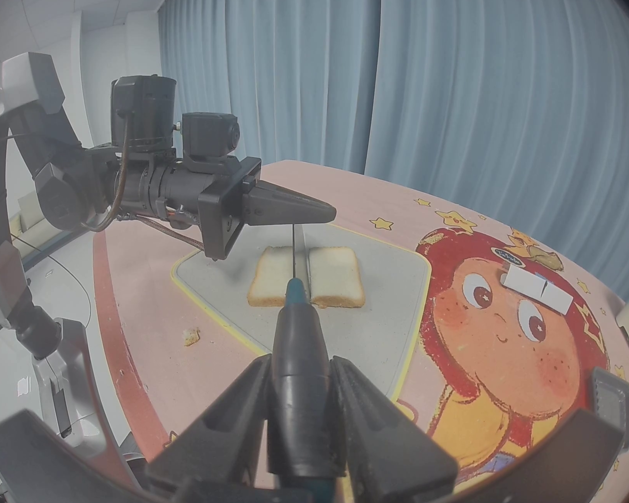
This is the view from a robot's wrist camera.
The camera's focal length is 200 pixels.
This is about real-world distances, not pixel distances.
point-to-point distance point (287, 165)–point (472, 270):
53.3 cm
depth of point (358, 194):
40.0 cm
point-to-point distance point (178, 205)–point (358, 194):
33.7 cm
